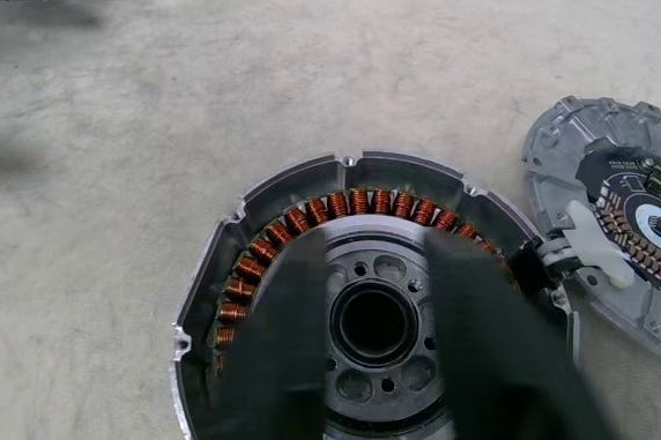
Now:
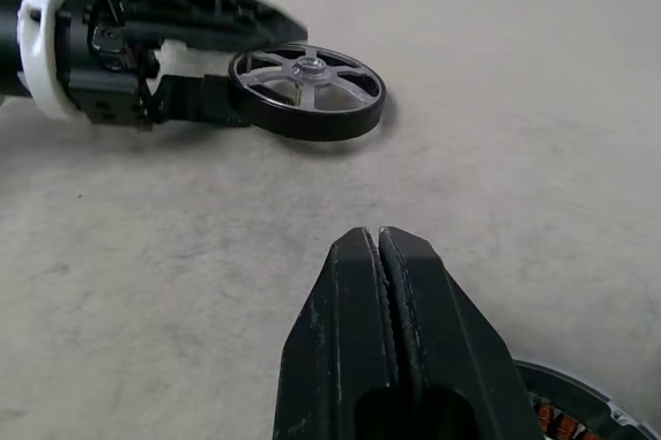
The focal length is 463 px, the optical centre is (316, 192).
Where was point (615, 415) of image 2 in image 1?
[467, 189]
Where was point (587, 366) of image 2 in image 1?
[454, 165]
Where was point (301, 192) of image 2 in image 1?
[153, 32]
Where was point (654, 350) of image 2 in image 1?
[515, 142]
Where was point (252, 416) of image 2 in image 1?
[112, 262]
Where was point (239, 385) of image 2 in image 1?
[96, 234]
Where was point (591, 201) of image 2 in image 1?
[462, 13]
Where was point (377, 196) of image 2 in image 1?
[239, 28]
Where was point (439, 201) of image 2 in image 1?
[308, 27]
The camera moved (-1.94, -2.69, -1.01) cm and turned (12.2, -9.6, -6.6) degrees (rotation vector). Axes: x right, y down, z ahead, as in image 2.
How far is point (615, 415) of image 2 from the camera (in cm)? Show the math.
In image 1: (467, 189)
Lens distortion: small
Corrected for the turn = (467, 189) rotated by (-12.2, 9.6, 6.6) degrees = (558, 317)
Disparity in y = 317 - 415 = -98 px
Pixels from centre = 317 - 192 = 125 px
Depth = (focal length * move down - pixels from centre * move ahead) / disparity = (463 * (-2.69) - 125 * (-1.01)) / (-98) = (-1245.47 - (-126.25)) / (-98) = -1119.22 / (-98) = 11.4 cm
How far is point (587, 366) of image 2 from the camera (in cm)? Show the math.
In image 1: (454, 165)
Lens distortion: small
Corrected for the turn = (454, 165) rotated by (-12.2, 9.6, 6.6) degrees = (543, 288)
Disparity in y = 288 - 366 = -78 px
Pixels from centre = 288 - 192 = 96 px
Depth = (focal length * move down - pixels from centre * move ahead) / disparity = (463 * (-2.69) - 96 * (-1.01)) / (-78) = (-1245.47 - (-96.96)) / (-78) = -1148.51 / (-78) = 14.7 cm
